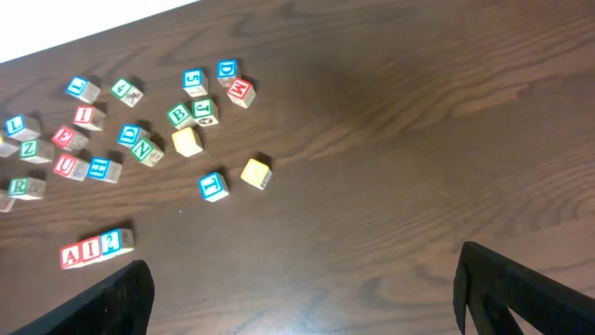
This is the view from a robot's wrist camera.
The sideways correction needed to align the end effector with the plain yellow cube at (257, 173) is 0.054 m left.
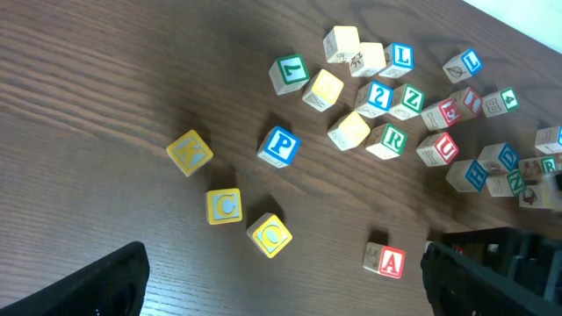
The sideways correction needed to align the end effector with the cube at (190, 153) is 0.082 m left.
